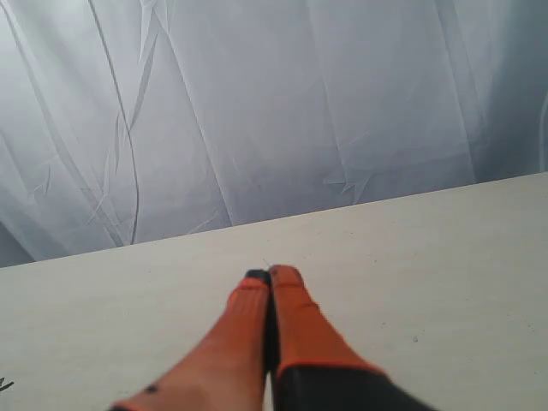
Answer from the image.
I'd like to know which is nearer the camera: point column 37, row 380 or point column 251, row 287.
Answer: point column 251, row 287
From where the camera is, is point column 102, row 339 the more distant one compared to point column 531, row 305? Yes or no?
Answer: yes
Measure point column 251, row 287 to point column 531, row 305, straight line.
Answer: about 16.1 inches
